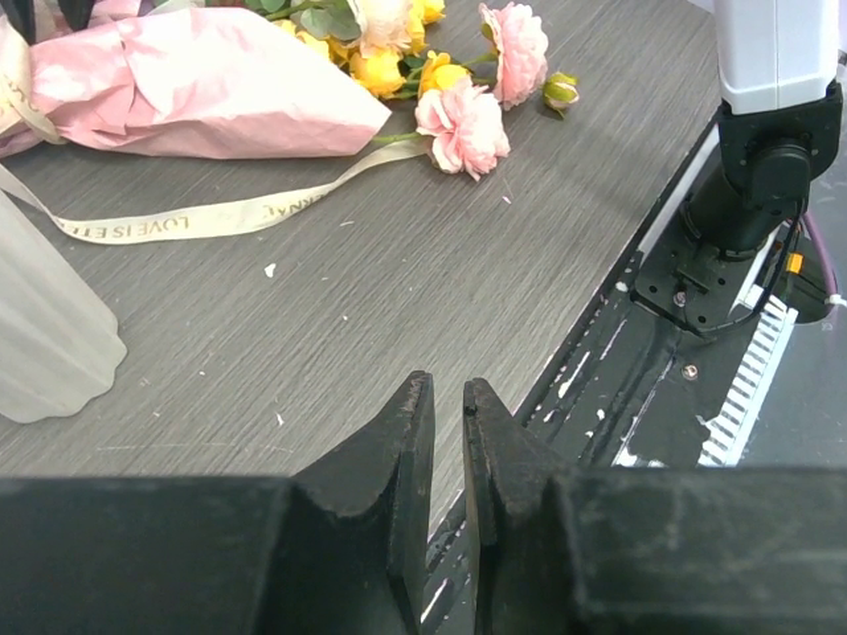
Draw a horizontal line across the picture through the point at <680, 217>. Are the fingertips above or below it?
below
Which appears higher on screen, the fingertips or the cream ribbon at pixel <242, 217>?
the cream ribbon at pixel <242, 217>
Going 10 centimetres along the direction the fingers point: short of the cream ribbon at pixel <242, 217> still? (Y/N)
Y
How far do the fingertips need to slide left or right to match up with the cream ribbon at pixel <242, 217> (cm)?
left 14.7
